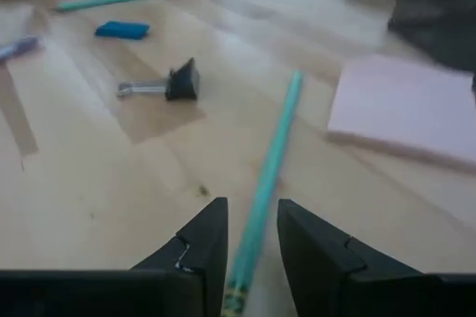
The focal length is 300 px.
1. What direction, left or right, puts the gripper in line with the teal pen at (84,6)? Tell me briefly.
The teal pen at (84,6) lies to the gripper's left.
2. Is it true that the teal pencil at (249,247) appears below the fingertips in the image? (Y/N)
Y.
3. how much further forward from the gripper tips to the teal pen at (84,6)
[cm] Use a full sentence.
The approach depth from the fingertips to the teal pen at (84,6) is about 29.2 cm.
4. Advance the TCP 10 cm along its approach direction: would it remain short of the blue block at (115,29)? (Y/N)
Y
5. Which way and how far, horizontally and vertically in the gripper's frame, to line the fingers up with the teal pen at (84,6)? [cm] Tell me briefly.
Go 17.4 cm to the left and 9.9 cm up.
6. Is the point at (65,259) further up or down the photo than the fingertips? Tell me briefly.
In the photo, the point at (65,259) appears further down.
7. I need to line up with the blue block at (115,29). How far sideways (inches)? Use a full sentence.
Measured sideways from the fingers, the position of the blue block at (115,29) is 4.4 in to the left.
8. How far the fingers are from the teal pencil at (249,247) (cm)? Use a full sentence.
Measured at the fingertips, my distance to the teal pencil at (249,247) is 1.6 cm.
